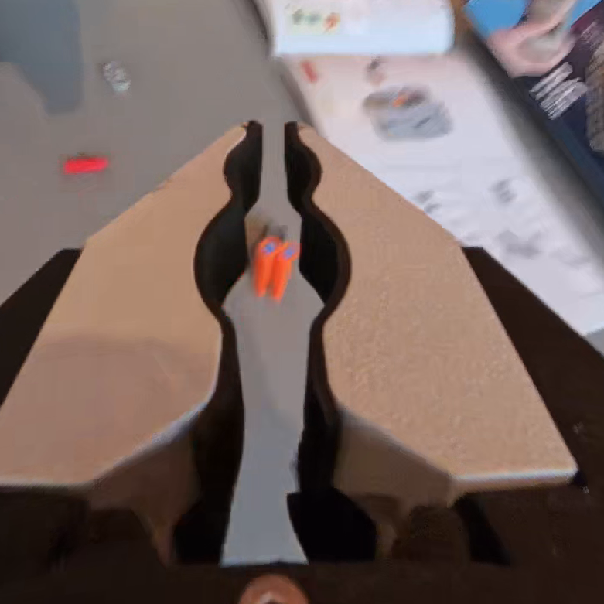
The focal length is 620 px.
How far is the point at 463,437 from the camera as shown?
0.073 m

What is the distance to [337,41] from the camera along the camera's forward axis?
12.93 inches

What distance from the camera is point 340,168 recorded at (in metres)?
0.112

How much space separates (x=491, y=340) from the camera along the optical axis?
83mm

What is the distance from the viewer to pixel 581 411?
0.076 metres

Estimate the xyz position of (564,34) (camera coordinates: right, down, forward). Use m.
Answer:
(0.146, -0.152, 0.328)

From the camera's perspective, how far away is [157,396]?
7.6 centimetres

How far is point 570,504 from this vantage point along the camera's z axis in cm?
6.8

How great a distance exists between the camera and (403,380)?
0.256 feet

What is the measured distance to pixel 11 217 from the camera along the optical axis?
0.743ft
